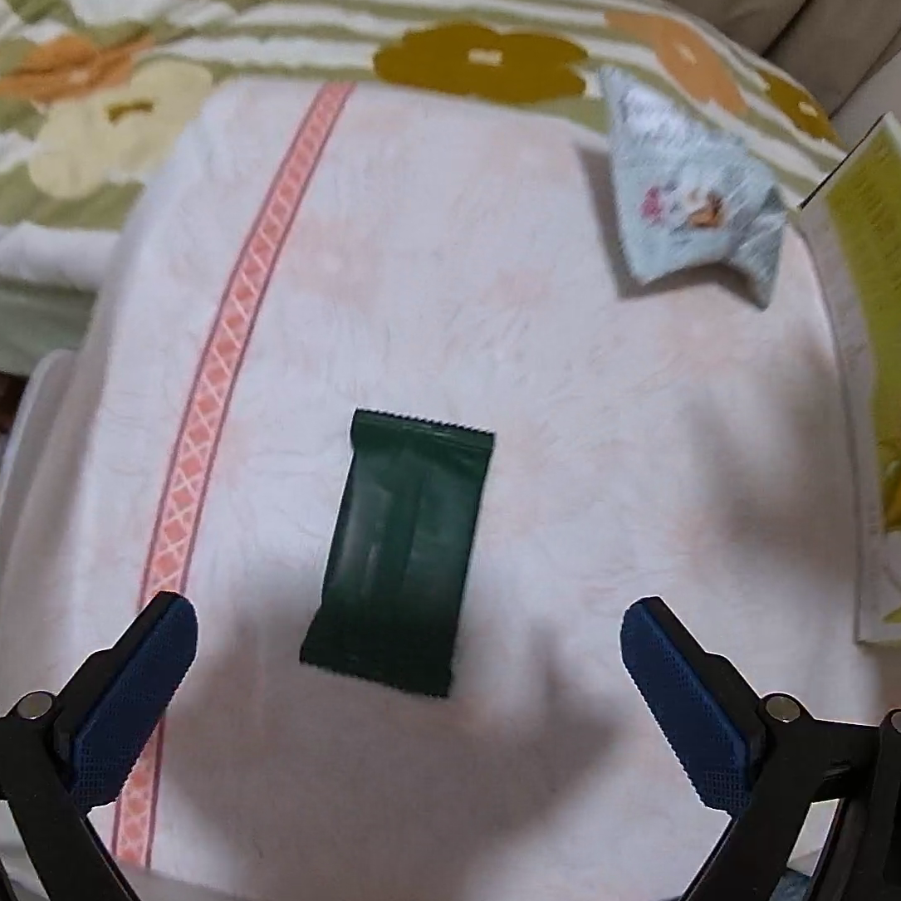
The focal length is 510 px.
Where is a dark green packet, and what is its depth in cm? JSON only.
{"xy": [399, 555], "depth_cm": 17.4}
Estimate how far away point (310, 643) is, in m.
0.165
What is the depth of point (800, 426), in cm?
21.9
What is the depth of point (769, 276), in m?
0.216
